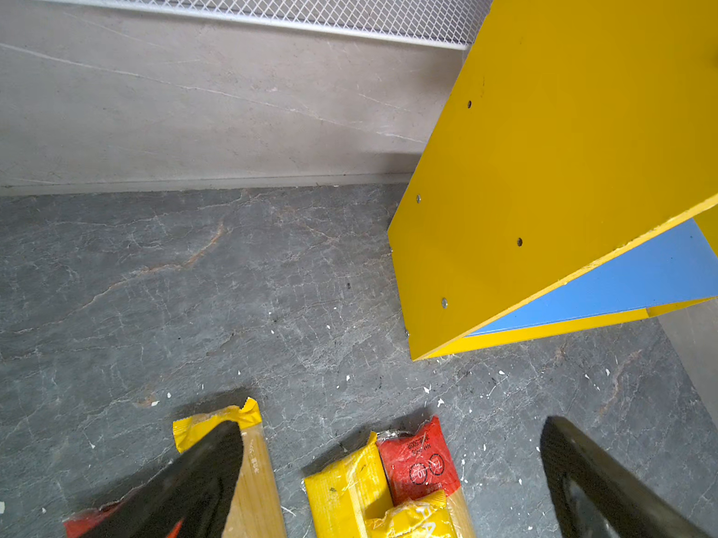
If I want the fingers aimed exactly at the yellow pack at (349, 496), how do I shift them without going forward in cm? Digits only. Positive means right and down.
(-4.6, 27.7)
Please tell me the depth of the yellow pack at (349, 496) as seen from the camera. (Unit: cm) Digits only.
33.7
